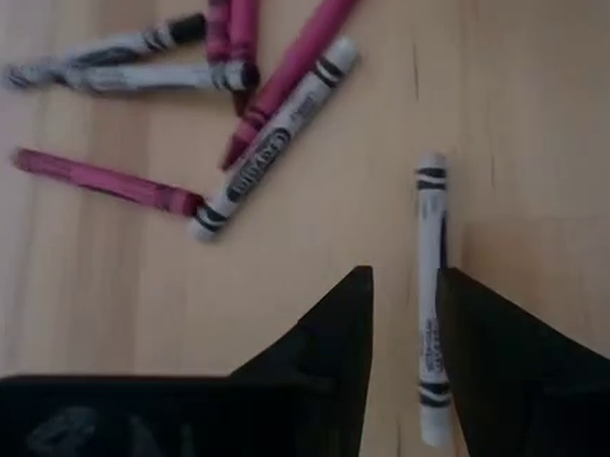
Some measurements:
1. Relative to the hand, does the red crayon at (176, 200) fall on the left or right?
left
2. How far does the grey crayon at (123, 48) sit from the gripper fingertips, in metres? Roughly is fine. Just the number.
0.14
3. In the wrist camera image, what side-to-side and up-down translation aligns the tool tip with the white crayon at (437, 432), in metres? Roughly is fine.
0.01 right, 0.05 down
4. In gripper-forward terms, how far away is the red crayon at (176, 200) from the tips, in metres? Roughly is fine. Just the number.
0.05
